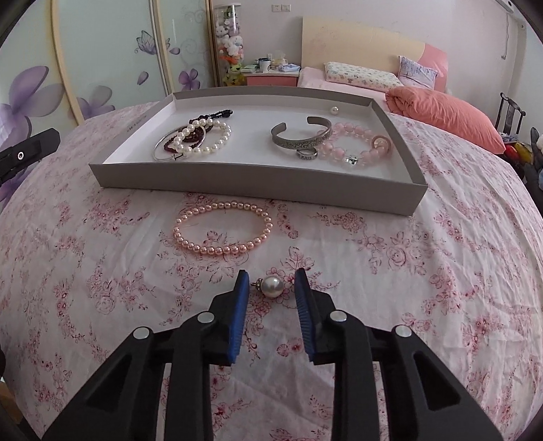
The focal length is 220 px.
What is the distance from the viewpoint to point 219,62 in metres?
1.650

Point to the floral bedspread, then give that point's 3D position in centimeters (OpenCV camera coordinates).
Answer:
(413, 274), at (10.0, 3.8, 12.5)

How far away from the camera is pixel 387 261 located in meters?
0.133

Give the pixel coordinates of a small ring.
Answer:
(306, 155)

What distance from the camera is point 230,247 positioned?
0.143 metres

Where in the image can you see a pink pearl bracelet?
(222,228)

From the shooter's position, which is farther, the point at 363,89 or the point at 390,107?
the point at 363,89

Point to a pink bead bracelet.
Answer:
[357, 145]

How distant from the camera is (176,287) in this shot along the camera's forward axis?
0.125 m

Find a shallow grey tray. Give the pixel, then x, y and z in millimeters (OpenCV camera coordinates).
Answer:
(237, 178), at (-25, -31, 156)

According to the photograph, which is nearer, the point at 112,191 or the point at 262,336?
the point at 262,336

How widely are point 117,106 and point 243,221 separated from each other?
127.3cm

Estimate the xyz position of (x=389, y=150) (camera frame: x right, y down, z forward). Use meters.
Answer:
(0.128, -0.076, 0.202)

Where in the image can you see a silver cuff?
(301,139)

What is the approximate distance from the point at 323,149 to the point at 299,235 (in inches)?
4.07

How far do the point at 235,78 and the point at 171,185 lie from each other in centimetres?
201.2

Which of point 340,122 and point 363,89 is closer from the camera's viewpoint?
point 340,122

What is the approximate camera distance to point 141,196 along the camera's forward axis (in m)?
0.181

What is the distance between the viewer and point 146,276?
128 mm

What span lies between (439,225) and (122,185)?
1.004 feet

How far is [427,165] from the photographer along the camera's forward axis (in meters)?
0.207

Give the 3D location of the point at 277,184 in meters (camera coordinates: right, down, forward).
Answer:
(0.004, -0.026, 0.155)

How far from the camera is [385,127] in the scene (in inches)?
8.61
